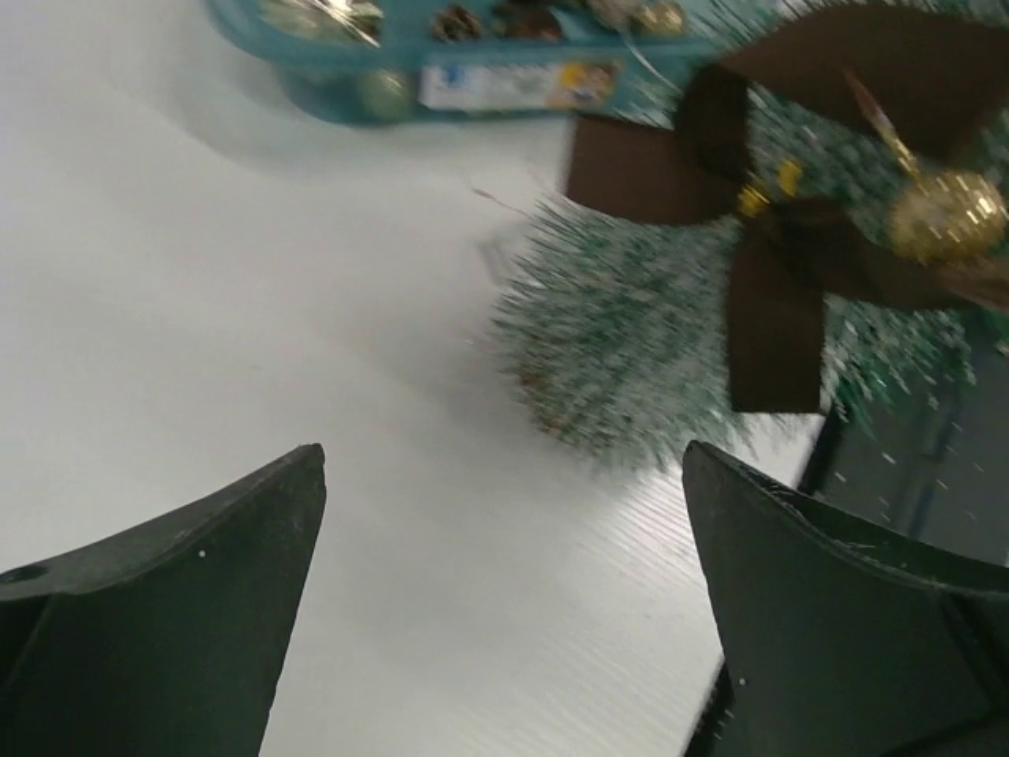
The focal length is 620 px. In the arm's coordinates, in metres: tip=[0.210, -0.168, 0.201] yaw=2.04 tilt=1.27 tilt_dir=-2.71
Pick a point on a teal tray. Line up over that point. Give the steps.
Teal tray: pixel (327, 78)
Where the gripper would land: (462, 554)
Error right in the image ≈ -0.092 m
Error up in the image ≈ 0.278 m
Image right, in the arm's axes = (cos(yaw), sin(yaw)) = (cos(2.04), sin(2.04)) = (-0.452, 0.892)
Image up, in the arm's axes = (-sin(yaw), cos(yaw)) = (-0.892, -0.452)
Move = error right × image right + error up × image up = -0.092 × (-0.452, 0.892) + 0.278 × (-0.892, -0.452) = (-0.206, -0.208) m
New position = tip + move = (0.210, -0.168) + (-0.206, -0.208) = (0.004, -0.376) m
Length of the move = √((-0.206)² + (-0.208)²) = 0.293 m
Lined up to begin with (within 0.02 m)? 0.293 ≥ 0.02, so no
